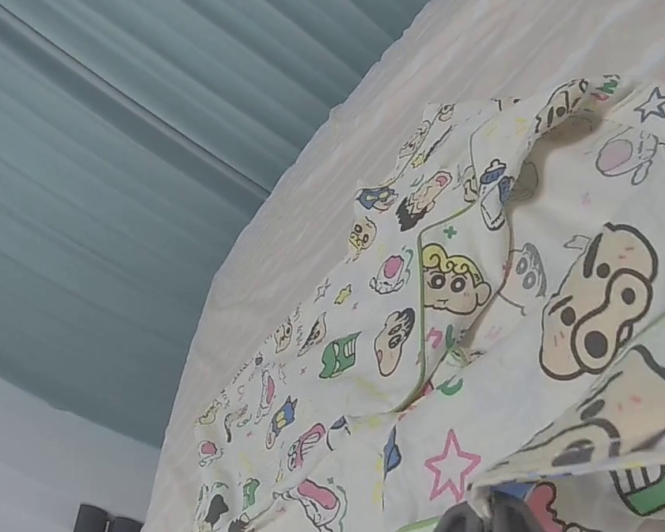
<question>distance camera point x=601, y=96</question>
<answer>19.1 cm.</answer>
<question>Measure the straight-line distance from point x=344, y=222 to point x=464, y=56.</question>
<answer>27.1 cm.</answer>
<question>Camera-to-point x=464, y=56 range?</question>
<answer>49.6 cm.</answer>
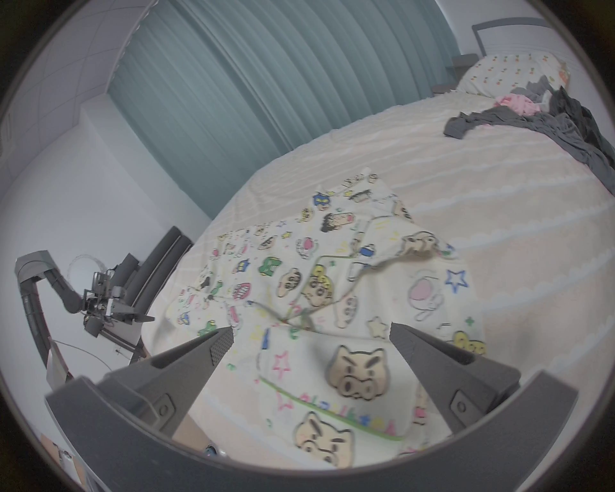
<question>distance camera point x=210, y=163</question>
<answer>160.1 cm.</answer>
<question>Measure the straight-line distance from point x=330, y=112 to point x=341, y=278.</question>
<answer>145.2 cm.</answer>
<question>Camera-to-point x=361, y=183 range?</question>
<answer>32.7 cm.</answer>
